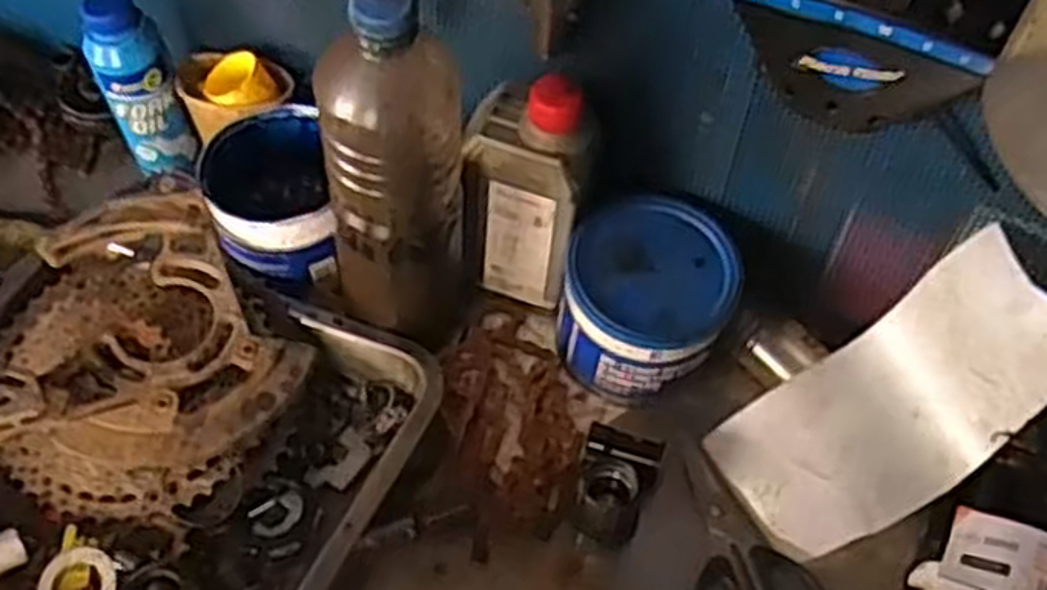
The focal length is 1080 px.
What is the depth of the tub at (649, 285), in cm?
67.7
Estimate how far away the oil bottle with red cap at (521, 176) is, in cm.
66.6
